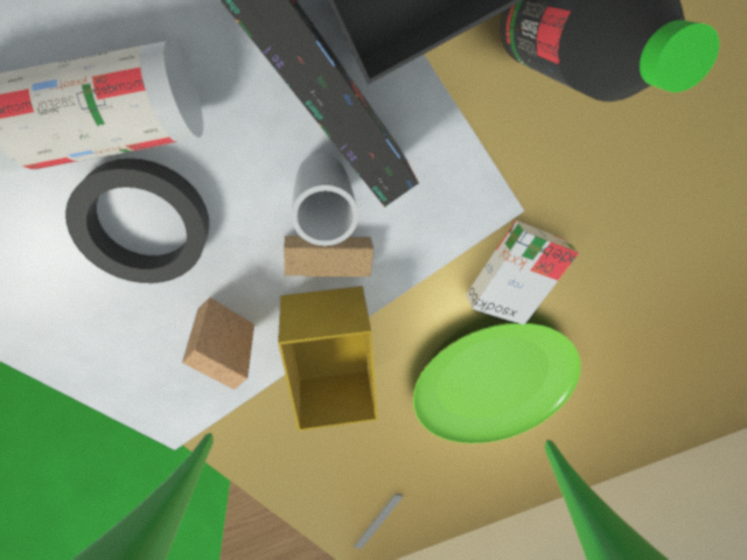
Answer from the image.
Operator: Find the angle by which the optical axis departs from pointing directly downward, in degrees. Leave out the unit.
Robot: 35
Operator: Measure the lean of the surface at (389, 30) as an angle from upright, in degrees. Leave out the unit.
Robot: 89
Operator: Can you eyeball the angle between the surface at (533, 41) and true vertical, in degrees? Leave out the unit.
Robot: 0
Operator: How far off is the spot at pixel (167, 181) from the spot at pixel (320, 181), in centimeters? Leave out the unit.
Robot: 12.7
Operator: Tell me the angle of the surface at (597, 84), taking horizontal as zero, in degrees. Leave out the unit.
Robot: 60
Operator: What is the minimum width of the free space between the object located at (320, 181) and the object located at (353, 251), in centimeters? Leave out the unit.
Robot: 3.4
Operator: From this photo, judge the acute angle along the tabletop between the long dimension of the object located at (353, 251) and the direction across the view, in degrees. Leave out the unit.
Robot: 5
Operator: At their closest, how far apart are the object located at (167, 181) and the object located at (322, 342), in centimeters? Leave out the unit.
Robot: 8.7
